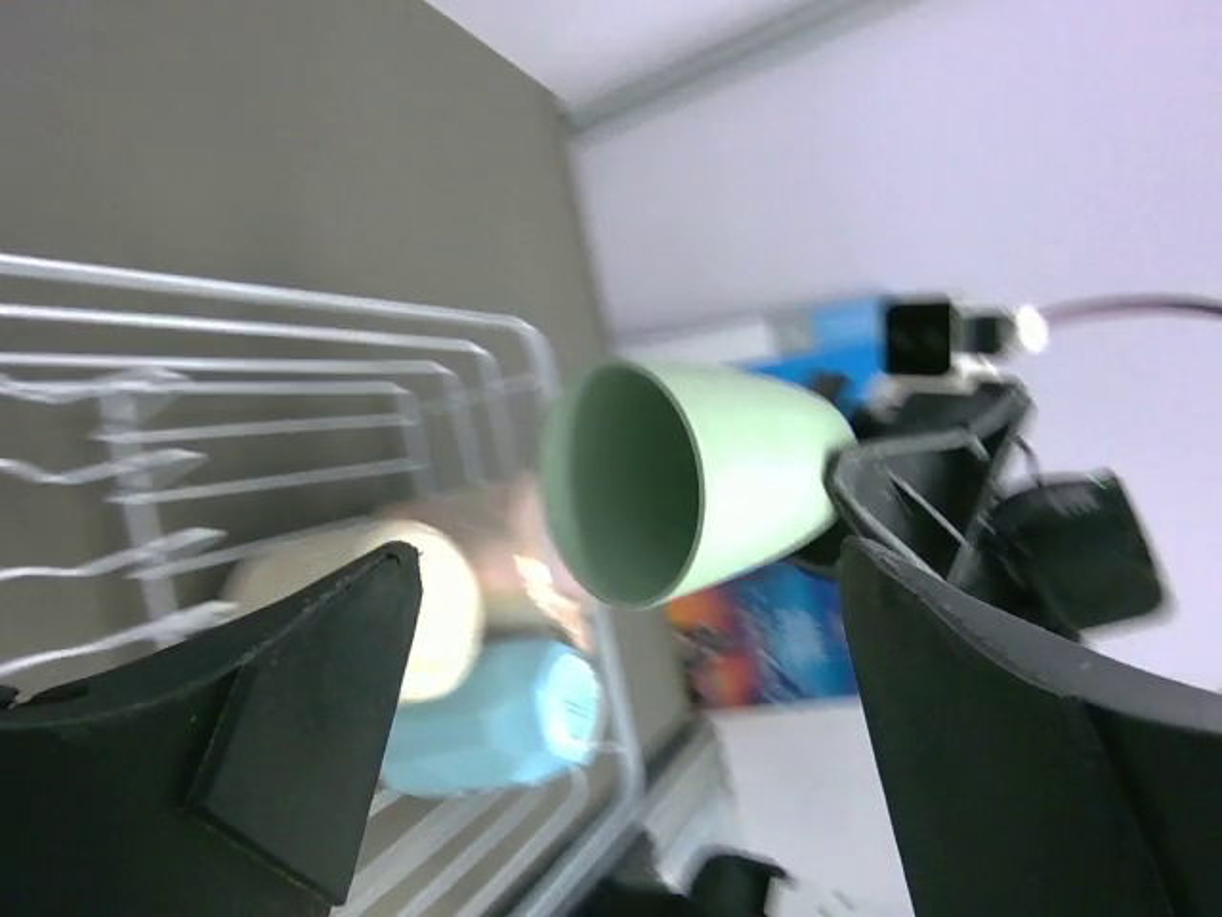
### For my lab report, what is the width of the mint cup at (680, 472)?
About 9.4 centimetres

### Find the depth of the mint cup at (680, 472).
About 26.8 centimetres

